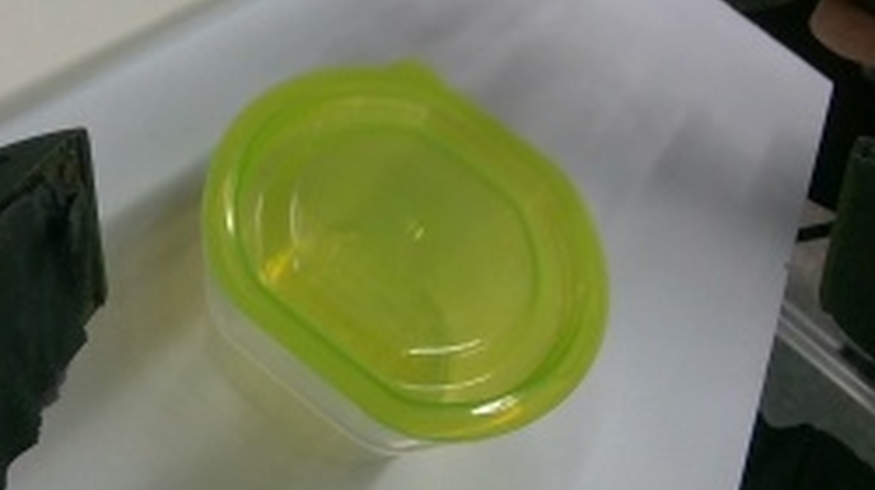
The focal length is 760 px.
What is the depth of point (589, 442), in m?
0.238
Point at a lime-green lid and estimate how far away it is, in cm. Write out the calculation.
Location: (404, 250)
Opposite edges: (243, 116), (577, 382)
Apparent span = √((577 − 243)² + (382 − 116)²) = 427 px
Physical span ≈ 10.2 cm
Depth = focal length × physical span ÷ apparent span = 760 × 10.2 ÷ 427 = 18.2 cm
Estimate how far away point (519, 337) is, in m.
0.189
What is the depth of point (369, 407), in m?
0.155
